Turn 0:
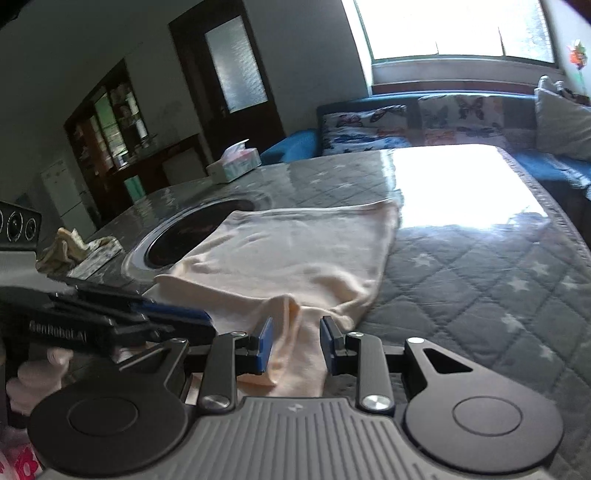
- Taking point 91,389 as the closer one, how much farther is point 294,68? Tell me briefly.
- Approximately 68.8 inches.
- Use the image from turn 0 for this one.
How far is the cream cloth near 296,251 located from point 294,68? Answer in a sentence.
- They're about 82.0 inches apart.
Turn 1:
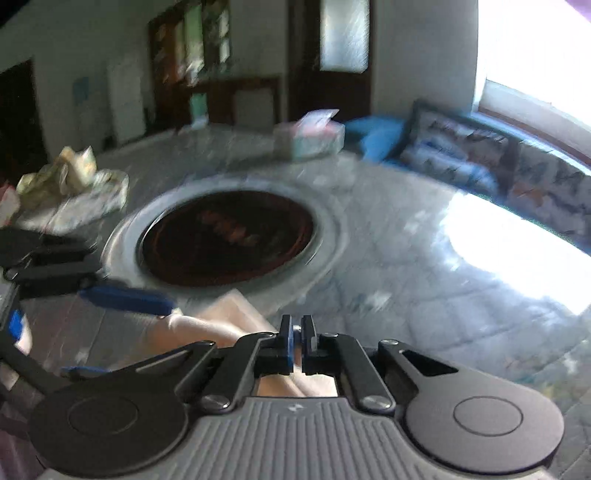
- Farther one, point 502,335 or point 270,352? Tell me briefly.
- Point 502,335, by depth.
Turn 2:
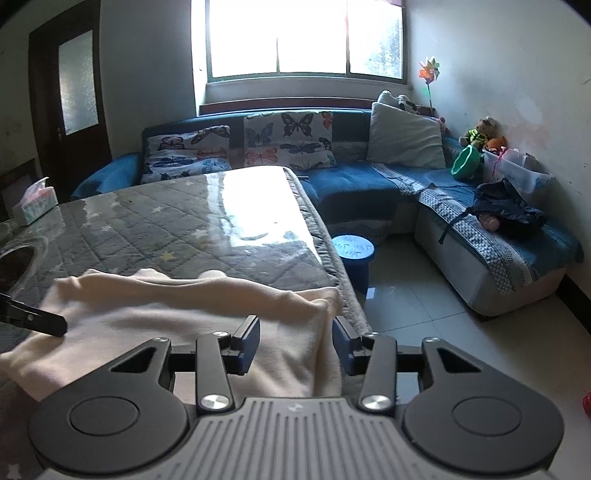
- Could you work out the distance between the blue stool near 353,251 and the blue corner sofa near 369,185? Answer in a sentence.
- It comes to 19.2 inches.
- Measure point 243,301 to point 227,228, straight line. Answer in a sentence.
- It comes to 7.0 inches.
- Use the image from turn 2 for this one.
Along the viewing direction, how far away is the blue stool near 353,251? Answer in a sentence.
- I'd estimate 44.7 inches.
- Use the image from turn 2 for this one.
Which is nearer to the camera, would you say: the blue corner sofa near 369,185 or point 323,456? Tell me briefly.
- Point 323,456, by the look of it.
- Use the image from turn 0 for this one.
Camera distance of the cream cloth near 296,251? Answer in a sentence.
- It's roughly 12.5 inches from the lens.
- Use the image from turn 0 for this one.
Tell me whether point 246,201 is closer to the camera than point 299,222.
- no
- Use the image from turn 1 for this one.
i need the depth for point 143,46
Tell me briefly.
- About 121.1 inches from the camera.
